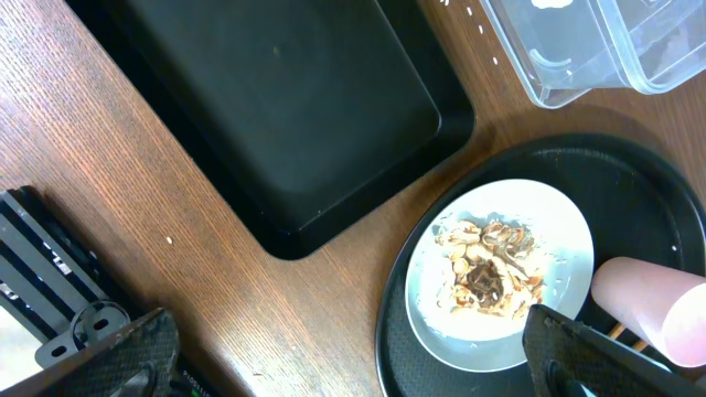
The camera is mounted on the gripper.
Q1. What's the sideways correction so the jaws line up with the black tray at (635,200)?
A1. Roughly 28.4 cm to the right for the black tray at (635,200).

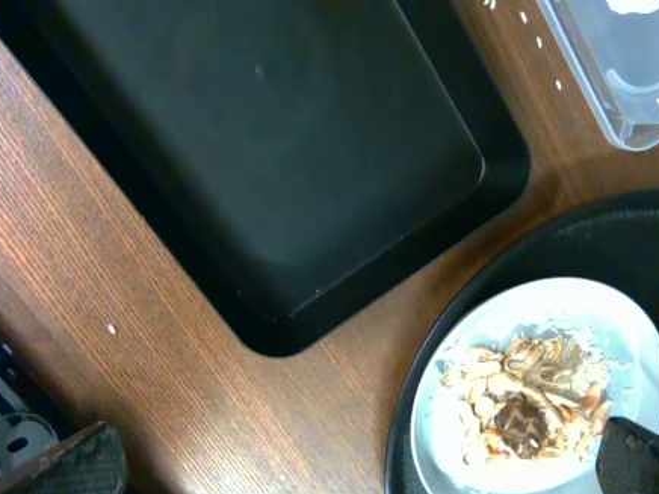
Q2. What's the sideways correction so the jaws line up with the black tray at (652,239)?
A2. Roughly 19.8 cm to the right for the black tray at (652,239).

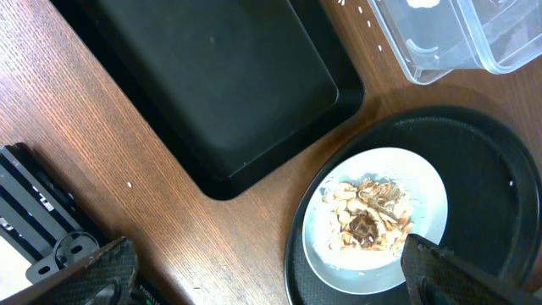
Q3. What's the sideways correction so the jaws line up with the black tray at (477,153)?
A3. Roughly 26.7 cm to the right for the black tray at (477,153).

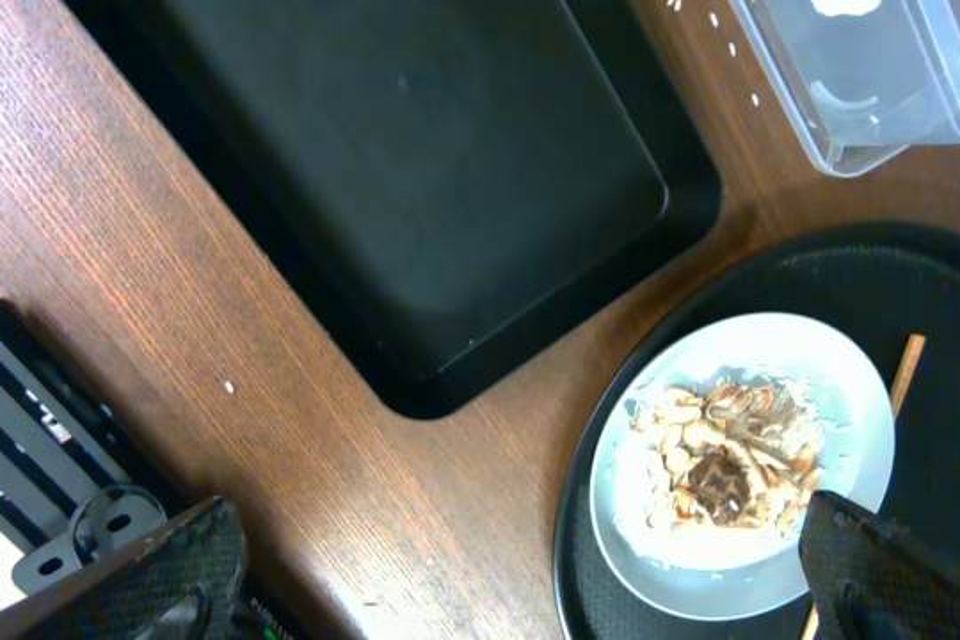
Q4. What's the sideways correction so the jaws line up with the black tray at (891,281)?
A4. Roughly 21.5 cm to the right for the black tray at (891,281).

